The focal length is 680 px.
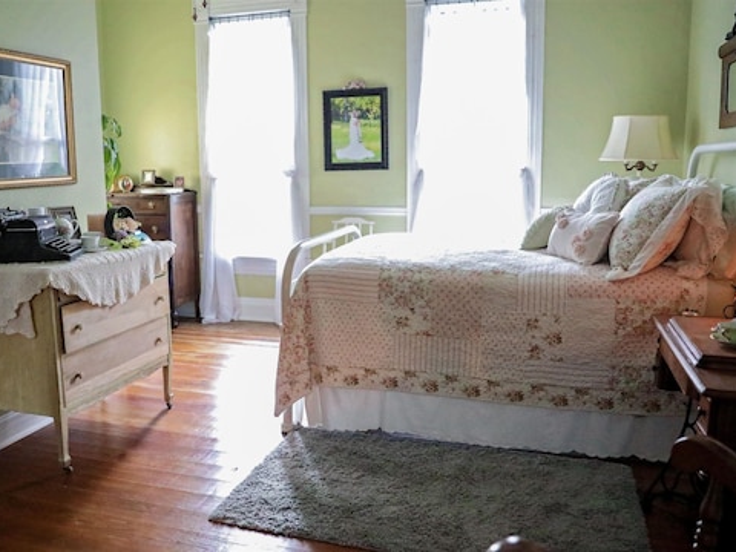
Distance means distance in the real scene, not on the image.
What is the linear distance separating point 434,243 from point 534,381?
107cm

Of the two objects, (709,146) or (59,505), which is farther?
(709,146)

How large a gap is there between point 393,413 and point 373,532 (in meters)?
0.83

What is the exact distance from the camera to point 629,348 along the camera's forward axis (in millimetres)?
2804

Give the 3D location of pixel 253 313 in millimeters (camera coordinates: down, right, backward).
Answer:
(312, -952, -5590)

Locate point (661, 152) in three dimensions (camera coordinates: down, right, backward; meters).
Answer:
(-0.73, 1.73, -4.11)

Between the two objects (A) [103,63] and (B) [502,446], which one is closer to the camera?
(B) [502,446]

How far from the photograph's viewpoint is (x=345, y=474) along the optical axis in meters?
2.79

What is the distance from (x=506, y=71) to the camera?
15.5 feet

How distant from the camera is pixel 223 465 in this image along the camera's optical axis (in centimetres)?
294

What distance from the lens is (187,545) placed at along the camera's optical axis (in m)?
2.33

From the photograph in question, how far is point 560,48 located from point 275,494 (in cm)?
353

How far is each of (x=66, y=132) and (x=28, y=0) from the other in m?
0.66

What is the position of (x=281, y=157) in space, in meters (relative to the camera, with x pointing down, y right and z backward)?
(-0.93, -0.68, -5.29)

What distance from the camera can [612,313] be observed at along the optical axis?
279 cm

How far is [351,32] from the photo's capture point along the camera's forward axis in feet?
16.4

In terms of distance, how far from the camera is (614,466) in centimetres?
288

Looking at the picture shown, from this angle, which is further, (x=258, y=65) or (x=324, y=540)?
(x=258, y=65)

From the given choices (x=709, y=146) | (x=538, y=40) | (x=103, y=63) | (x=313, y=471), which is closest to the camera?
(x=313, y=471)

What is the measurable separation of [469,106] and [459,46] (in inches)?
16.4

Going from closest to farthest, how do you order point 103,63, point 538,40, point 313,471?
point 313,471
point 538,40
point 103,63

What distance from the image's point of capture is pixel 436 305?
2978mm

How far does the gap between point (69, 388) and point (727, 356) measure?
2.47 metres
